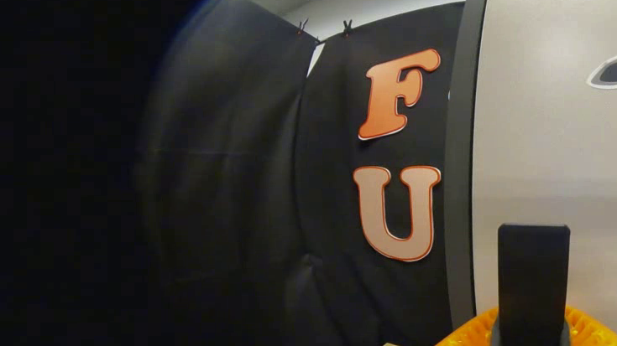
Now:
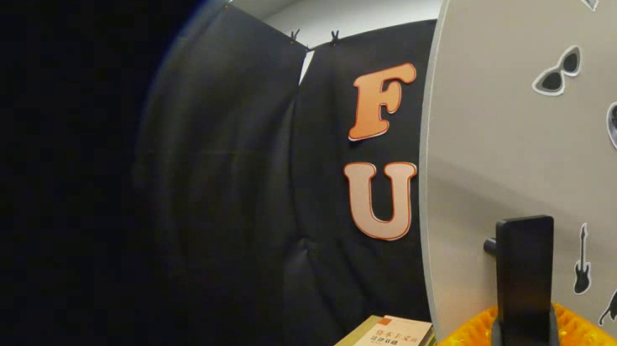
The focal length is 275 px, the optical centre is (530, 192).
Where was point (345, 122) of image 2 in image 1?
[355, 119]
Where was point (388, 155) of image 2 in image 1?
[405, 158]
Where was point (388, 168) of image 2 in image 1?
[405, 174]
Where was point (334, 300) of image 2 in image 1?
[344, 322]
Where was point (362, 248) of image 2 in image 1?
[375, 267]
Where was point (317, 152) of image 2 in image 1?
[324, 155]
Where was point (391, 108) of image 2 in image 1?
[410, 100]
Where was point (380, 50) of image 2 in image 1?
[399, 38]
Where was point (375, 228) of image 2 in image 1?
[390, 246]
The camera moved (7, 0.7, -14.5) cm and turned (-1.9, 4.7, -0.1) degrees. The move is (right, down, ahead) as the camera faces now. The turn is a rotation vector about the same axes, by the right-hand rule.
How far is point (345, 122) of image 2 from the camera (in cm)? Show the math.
In image 1: (355, 119)
Lens distortion: too large to triangulate
Estimated depth ~ 75.4 cm
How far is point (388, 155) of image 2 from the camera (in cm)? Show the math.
In image 1: (405, 158)
Lens distortion: too large to triangulate
Estimated depth ~ 74.1 cm
